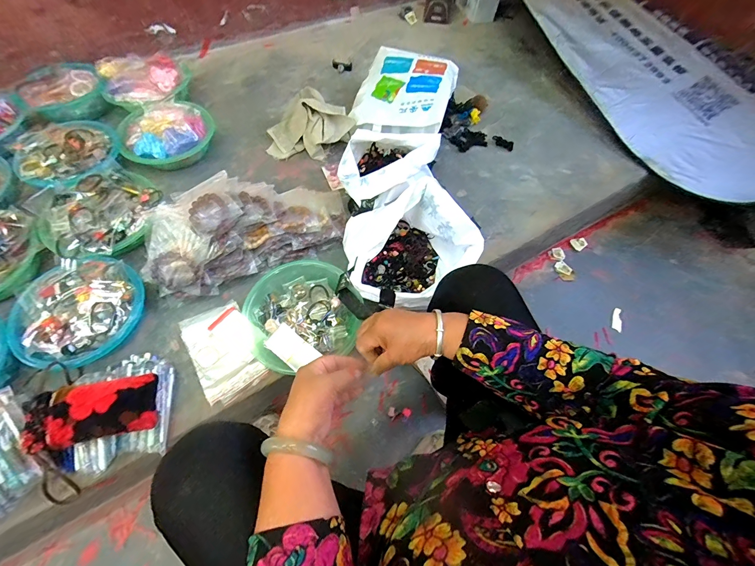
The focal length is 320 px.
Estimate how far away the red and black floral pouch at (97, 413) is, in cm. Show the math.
Edges: (21, 431), (156, 398)
Real size ≈ 23.2 cm
Size in pixels = √((156 − 21)² + (431 − 398)²) = 139 px
Distance = focal length × real size ÷ size in pixels = 320 × 23.2 ÷ 139 = 53.4 cm
